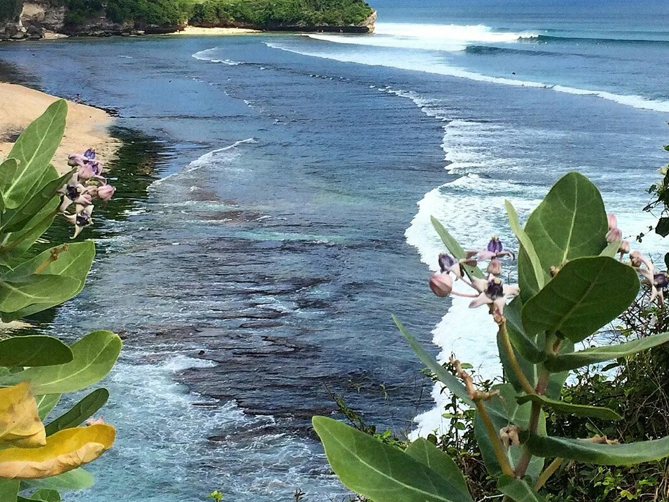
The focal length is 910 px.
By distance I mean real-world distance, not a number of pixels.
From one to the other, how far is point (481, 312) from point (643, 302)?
24.2 ft

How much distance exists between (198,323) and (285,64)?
51.0 meters

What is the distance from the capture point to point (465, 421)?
5815 mm

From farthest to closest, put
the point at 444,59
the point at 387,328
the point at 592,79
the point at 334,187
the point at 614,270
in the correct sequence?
the point at 444,59, the point at 592,79, the point at 334,187, the point at 387,328, the point at 614,270

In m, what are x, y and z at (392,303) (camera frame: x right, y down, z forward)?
(0.91, 0.83, 14.61)

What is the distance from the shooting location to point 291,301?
1496 cm

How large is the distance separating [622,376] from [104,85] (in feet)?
154

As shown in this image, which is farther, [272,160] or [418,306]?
[272,160]

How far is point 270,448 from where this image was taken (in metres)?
10.1

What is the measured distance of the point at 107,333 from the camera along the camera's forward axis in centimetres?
125

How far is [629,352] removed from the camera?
47.3 inches

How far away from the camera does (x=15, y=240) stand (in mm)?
1272

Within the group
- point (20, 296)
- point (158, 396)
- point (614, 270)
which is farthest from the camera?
point (158, 396)

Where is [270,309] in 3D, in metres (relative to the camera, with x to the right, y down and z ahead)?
(-1.03, 0.93, 14.57)

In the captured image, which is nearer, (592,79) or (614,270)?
(614,270)

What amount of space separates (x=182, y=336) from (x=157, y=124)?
78.6 ft

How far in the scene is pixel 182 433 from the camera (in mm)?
10439

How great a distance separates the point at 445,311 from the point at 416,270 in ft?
7.00

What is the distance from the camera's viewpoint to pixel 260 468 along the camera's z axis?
9592mm

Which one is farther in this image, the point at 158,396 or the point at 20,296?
the point at 158,396

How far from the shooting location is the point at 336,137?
3205 cm

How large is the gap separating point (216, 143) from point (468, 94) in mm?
16154

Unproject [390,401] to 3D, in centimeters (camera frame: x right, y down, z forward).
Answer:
(67, 182, 1117)
